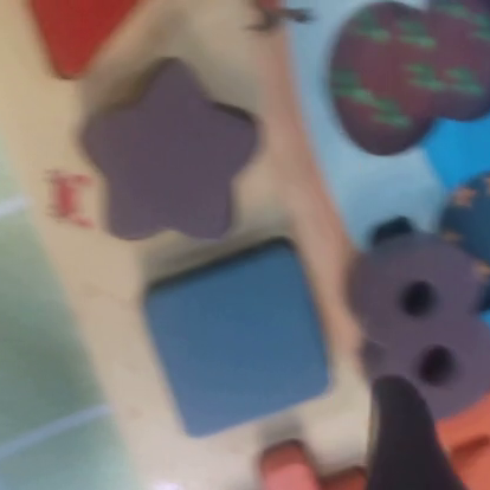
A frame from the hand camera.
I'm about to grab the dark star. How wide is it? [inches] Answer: 1.2in
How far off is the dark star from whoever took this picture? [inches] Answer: 5.3in
